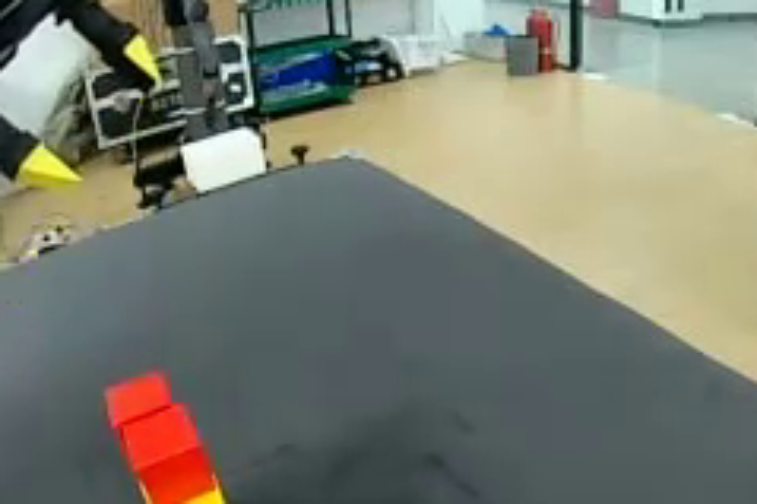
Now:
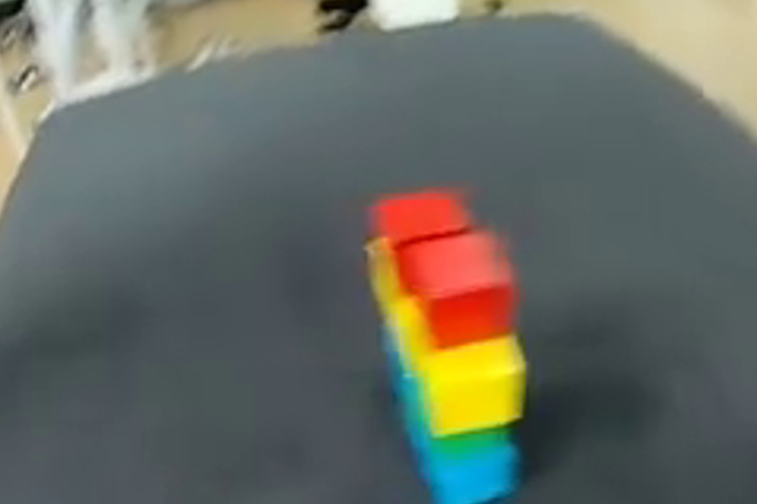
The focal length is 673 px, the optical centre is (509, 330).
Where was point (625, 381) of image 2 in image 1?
[376, 502]
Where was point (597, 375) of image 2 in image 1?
[350, 501]
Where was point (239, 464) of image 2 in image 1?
out of view
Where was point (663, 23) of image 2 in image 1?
[467, 136]
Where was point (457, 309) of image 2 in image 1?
[166, 469]
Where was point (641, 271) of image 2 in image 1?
[389, 396]
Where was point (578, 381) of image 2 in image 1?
out of view
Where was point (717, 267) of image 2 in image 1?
[462, 377]
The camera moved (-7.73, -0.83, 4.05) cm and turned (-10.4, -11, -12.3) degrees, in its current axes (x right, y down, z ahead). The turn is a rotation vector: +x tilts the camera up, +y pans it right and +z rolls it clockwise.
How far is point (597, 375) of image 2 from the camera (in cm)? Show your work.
In image 1: (350, 501)
Lens distortion: too large to triangulate
Depth by eye ≈ 35.8 cm
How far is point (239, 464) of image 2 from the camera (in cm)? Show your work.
In image 1: out of view, so can't triangulate
Depth by eye ≈ 30.9 cm
